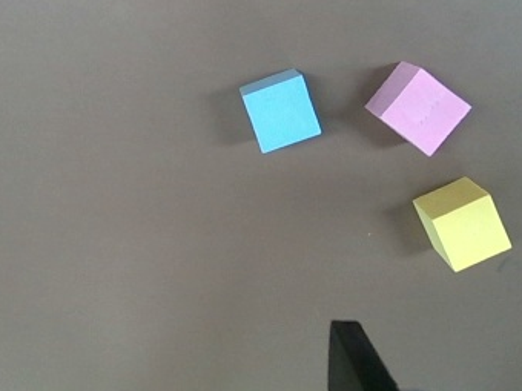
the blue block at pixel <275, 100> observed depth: 0.562 meters
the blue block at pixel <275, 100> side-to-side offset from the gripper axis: right: 0.090 meters
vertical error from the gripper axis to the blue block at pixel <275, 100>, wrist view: up: 0.054 meters
